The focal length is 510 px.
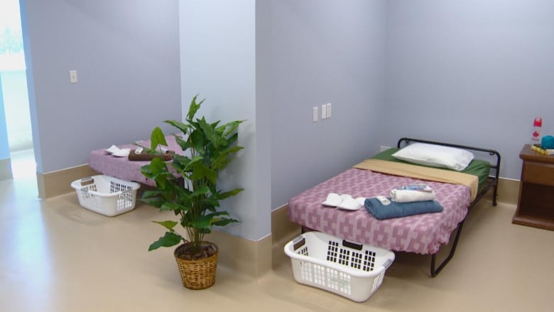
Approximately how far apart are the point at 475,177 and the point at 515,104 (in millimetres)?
919

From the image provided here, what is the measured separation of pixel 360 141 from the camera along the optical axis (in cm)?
482

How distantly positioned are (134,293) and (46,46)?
8.72ft

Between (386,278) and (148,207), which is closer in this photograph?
(386,278)

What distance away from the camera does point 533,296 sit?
3045mm

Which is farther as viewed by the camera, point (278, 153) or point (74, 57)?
point (74, 57)

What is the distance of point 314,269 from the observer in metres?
3.05

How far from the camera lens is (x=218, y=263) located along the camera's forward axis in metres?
3.44

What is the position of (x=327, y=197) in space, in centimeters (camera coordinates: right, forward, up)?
(35, 350, -28)

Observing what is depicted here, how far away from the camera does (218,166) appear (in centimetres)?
301

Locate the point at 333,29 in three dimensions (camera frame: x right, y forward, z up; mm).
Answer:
(460, 4117, 1030)

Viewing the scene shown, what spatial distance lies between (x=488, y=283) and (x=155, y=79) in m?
3.88

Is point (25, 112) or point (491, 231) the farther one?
point (25, 112)

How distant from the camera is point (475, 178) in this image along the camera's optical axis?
13.2 ft

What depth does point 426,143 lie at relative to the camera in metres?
4.79

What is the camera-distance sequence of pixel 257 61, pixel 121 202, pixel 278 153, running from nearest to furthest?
1. pixel 257 61
2. pixel 278 153
3. pixel 121 202

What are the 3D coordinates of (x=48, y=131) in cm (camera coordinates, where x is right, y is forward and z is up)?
(-211, 467, 23)

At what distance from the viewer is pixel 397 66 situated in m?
5.01

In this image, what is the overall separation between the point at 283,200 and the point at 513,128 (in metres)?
2.27

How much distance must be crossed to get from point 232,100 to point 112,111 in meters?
2.45

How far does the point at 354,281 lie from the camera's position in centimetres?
288

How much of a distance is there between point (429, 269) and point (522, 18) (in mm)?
2400

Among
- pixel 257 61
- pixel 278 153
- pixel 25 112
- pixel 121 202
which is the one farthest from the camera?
pixel 25 112
